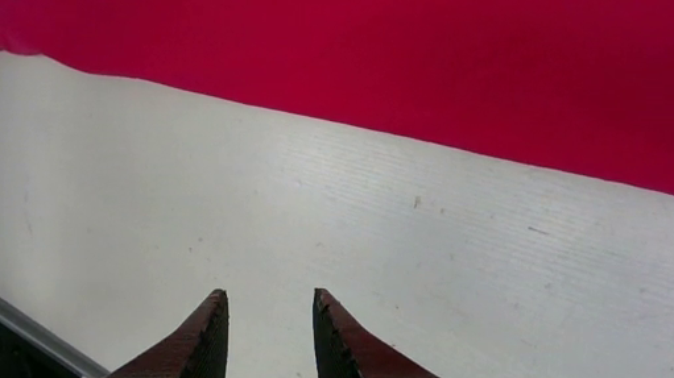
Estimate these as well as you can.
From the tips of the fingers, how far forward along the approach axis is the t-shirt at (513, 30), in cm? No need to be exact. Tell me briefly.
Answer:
About 14 centimetres.
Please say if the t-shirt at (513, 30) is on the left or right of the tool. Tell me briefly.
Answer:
Looks like right.
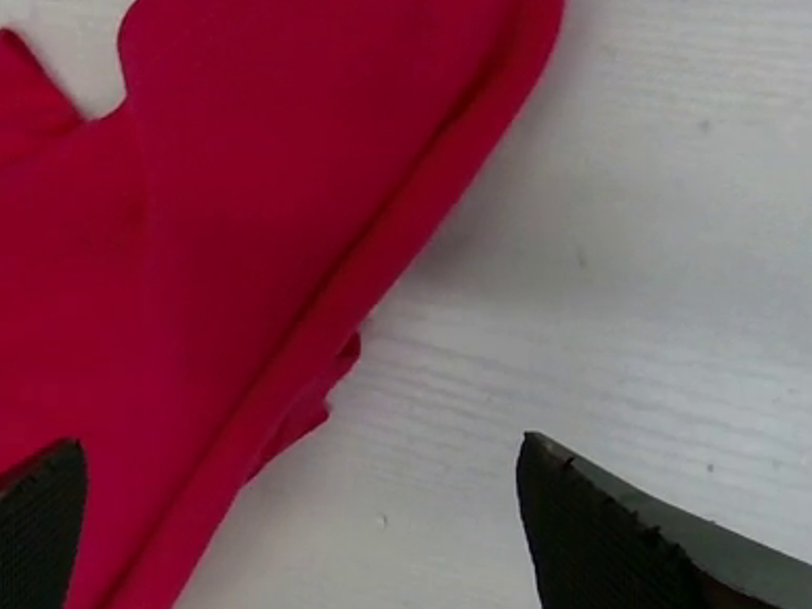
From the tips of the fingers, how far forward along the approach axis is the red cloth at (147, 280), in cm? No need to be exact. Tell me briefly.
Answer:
About 7 centimetres.
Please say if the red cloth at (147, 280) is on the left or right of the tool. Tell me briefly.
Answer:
Looks like left.
